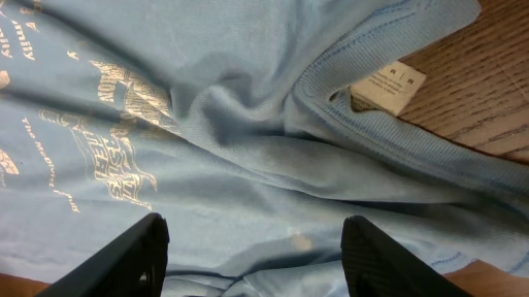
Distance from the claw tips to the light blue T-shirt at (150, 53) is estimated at 0.134m.
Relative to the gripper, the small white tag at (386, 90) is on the right.
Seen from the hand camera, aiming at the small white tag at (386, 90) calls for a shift up.
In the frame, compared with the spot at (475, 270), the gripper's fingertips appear higher.
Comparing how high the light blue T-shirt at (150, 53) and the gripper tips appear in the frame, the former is higher.
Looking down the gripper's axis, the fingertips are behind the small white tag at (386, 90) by 0.075m.
